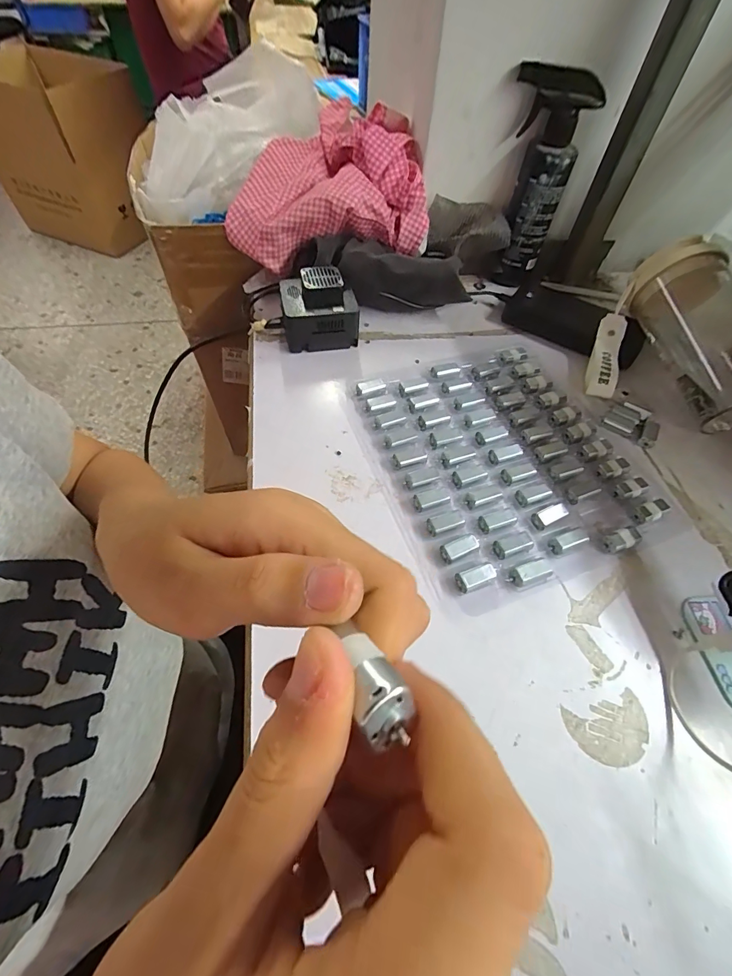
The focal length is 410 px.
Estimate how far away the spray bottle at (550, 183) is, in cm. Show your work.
Edges: (546, 62), (518, 286)
Actual size ≈ 26.7 cm
Size in pixels = √((546 − 518)² + (286 − 62)²) = 226 px
Depth = focal length × actual size / size in pixels = 410 × 26.7 / 226 = 48.4 cm
